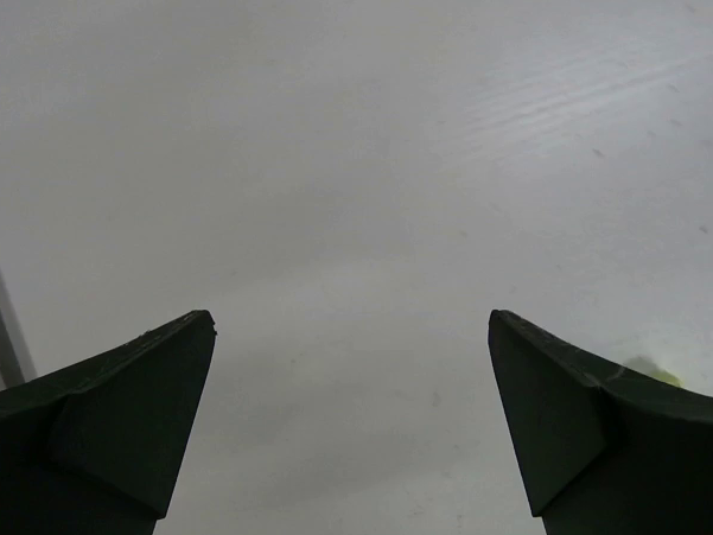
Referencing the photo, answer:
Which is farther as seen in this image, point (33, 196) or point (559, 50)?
point (33, 196)

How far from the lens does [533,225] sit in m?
0.275

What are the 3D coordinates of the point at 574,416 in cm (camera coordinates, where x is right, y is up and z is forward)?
(4.2, -2.9, 8.9)

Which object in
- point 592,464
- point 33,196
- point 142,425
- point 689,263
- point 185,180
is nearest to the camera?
point 592,464

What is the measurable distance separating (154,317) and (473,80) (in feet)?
0.859

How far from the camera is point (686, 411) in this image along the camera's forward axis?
6.6 centimetres

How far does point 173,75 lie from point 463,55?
0.615ft

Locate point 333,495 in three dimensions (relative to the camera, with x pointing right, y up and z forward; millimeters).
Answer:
(-15, -155, 313)

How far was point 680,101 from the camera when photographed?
0.839 feet

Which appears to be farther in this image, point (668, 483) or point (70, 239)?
point (70, 239)

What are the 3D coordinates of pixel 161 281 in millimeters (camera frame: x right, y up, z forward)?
(-134, -10, 322)

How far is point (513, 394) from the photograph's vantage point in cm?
12.6

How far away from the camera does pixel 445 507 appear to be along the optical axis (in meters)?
0.300

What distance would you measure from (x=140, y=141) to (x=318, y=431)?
0.230 m

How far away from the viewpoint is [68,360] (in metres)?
0.341

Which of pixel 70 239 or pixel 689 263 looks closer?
pixel 689 263

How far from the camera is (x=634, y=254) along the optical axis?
0.874 ft

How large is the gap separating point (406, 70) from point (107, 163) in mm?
212

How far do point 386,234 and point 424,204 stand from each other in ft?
0.098

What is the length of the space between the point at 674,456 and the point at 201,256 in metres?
0.297

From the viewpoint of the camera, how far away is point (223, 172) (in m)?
0.307

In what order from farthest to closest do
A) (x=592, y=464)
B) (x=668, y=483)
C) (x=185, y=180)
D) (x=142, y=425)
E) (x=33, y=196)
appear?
(x=33, y=196), (x=185, y=180), (x=142, y=425), (x=592, y=464), (x=668, y=483)

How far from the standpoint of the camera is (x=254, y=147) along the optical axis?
30.2 centimetres
